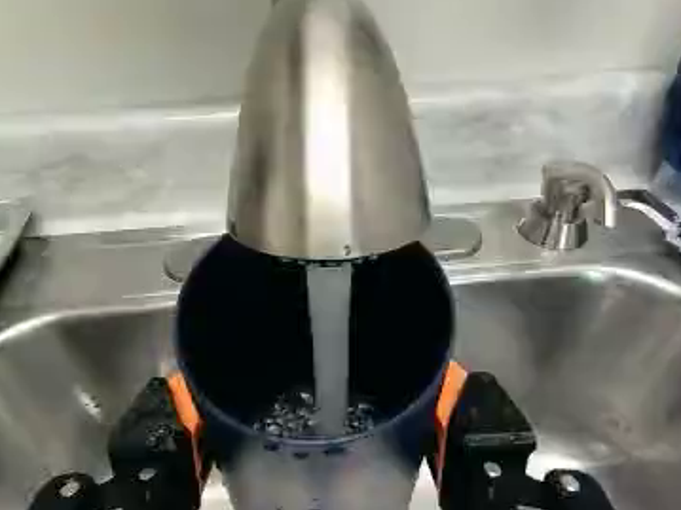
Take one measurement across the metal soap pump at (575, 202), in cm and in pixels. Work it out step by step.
True span ≈ 7.3 cm
Opposite edges: (554, 252), (592, 167)
Span in the image = √((592 - 554)² + (252 - 167)²) = 93 px
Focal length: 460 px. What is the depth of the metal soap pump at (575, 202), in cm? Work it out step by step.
Distance from the camera = focal length · true span / span in the image = 460 · 7.3 / 93 = 36.1 cm
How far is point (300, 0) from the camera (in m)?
0.13
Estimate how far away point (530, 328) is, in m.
0.38
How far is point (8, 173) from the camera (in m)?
0.40
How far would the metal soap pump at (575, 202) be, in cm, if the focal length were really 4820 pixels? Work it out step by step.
Distance from the camera = focal length · true span / span in the image = 4820 · 7.3 / 93 = 378.3 cm
